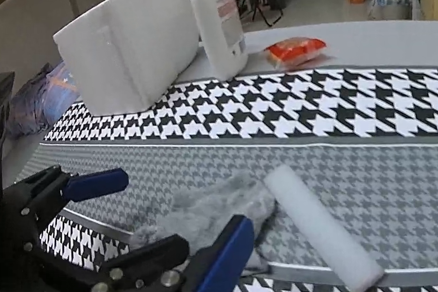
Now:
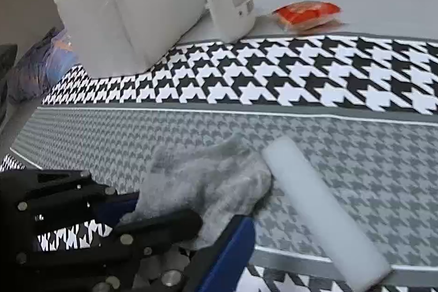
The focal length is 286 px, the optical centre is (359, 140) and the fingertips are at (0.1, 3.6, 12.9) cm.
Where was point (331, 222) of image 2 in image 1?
[329, 236]
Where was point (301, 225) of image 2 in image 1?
[303, 241]
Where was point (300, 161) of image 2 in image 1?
[298, 185]
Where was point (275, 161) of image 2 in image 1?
[276, 186]
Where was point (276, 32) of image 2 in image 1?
[268, 69]
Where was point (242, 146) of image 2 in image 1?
[248, 179]
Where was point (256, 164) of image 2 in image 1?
[260, 192]
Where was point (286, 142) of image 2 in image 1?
[284, 169]
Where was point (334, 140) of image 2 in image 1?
[327, 166]
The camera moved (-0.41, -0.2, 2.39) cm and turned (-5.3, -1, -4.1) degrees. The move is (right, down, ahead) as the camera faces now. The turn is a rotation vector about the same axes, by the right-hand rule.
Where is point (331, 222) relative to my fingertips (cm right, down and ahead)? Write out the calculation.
Same point in image 1: (329, 236)
Lens distortion: too large to triangulate
Depth ~ 13.9 cm
Right of the camera ~ -1.4 cm
Down from the camera ~ 4.2 cm
Offset = (right, down, depth) - fingertips = (-1.4, 4.2, 13.9) - (0.1, 3.6, 12.9) = (-1.5, 0.6, 1.0) cm
Is that point where the fingertips would close? maybe
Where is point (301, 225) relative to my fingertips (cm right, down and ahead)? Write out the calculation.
Same point in image 1: (303, 241)
Lens distortion: too large to triangulate
Depth ~ 14.9 cm
Right of the camera ~ -3.1 cm
Down from the camera ~ 4.6 cm
Offset = (right, down, depth) - fingertips = (-3.1, 4.6, 14.9) - (0.1, 3.6, 12.9) = (-3.2, 1.0, 2.0) cm
Is that point where the fingertips would close? no
